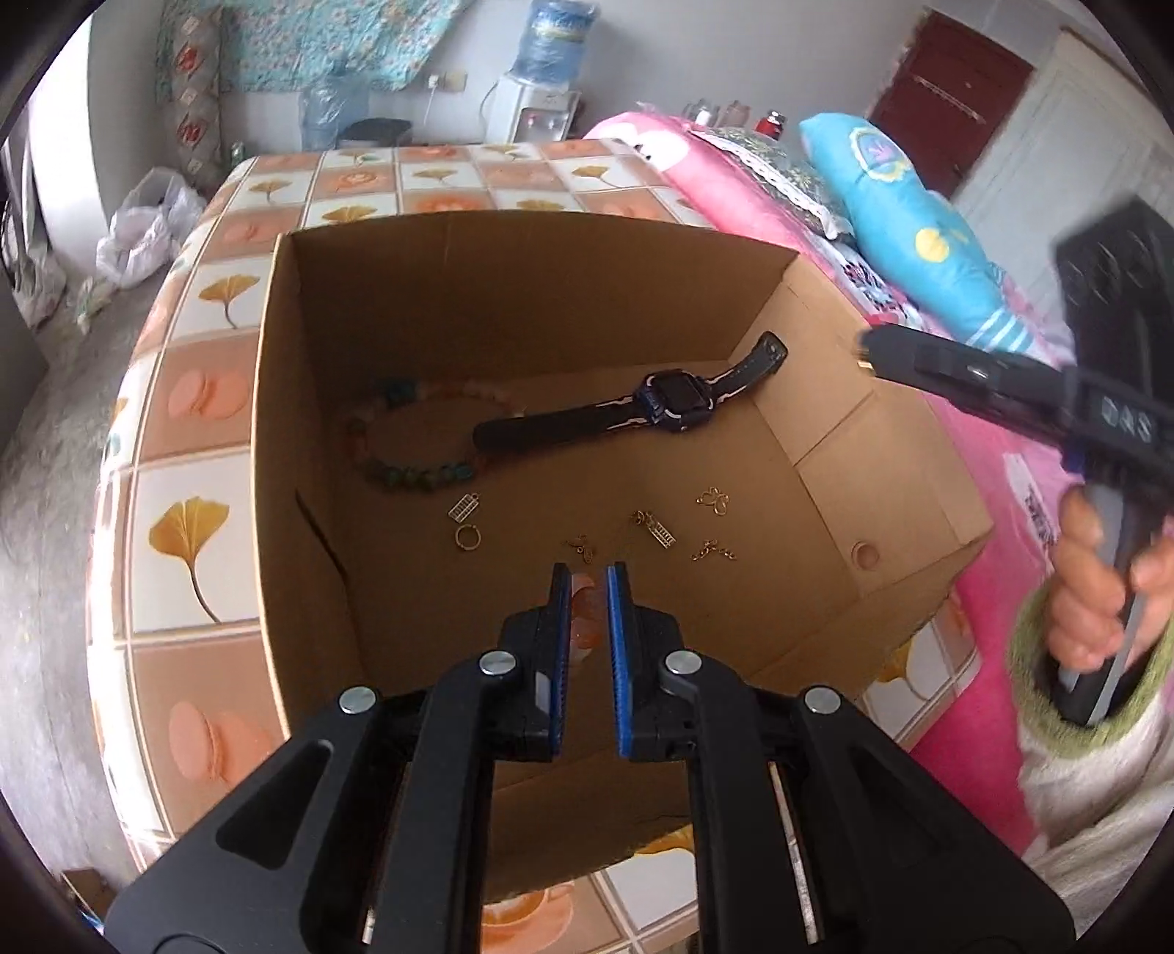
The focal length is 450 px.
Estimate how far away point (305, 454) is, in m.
0.149
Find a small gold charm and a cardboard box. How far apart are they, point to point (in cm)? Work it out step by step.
Small gold charm: at (642, 518), depth ≈ 24.6 cm
Cardboard box: at (853, 518), depth ≈ 26.4 cm
Difference across the image ≈ 14.7 cm
Depth difference = 26.4 - 24.6 = 1.8 cm
Total distance = sqrt(difference across the image^2 + depth difference^2) = sqrt(14.7^2 + 1.8^2) = 14.8 cm
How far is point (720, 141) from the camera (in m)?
0.558
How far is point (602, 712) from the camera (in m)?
0.187
